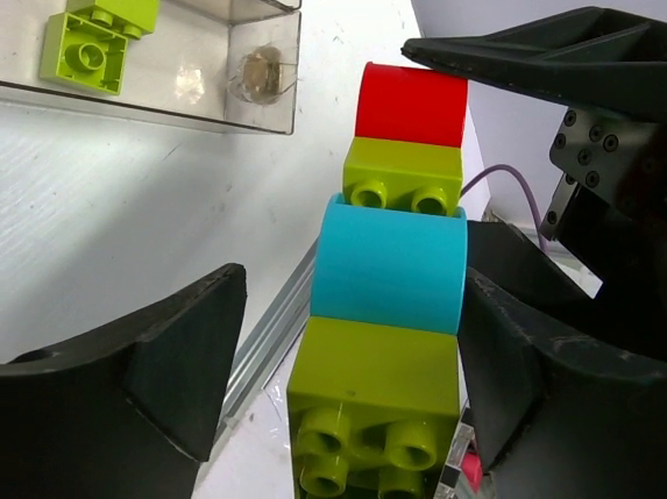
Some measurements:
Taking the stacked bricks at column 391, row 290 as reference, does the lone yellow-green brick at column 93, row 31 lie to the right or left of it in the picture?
left
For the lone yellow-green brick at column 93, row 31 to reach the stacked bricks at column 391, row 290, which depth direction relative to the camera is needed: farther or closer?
closer
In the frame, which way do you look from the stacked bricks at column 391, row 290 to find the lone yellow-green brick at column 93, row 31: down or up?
up
